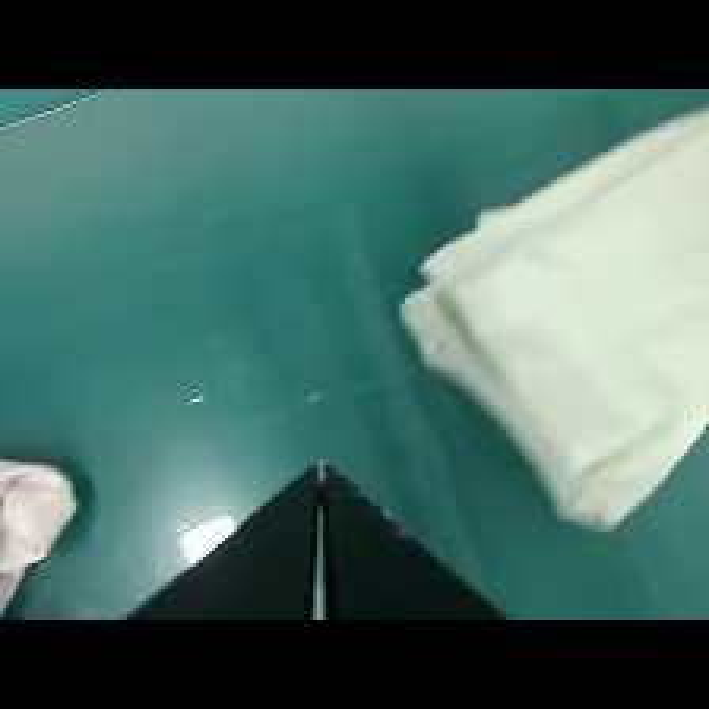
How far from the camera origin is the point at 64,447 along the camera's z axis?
0.489 meters

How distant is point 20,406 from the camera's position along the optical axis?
0.497m

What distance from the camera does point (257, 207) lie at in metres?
0.525

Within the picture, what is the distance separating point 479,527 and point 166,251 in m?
0.275

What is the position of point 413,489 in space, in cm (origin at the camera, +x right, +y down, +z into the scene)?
(5.2, 7.7, 47.6)

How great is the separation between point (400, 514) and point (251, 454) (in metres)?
0.101

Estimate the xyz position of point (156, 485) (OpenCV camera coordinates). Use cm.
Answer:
(-11.0, 7.6, 48.2)

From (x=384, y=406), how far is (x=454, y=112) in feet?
0.716

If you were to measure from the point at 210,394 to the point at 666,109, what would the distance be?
1.220 ft

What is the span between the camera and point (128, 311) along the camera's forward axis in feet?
1.672

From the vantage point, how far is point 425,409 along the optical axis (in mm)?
487

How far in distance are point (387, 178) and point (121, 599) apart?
32.7 cm

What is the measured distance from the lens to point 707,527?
1.519 feet

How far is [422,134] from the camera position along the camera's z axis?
53.4 centimetres

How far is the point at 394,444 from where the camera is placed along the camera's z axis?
48.3cm

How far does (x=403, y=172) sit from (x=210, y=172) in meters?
0.135

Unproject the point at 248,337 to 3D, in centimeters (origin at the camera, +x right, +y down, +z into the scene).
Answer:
(-5.4, -2.0, 50.3)

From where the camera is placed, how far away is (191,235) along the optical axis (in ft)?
1.712
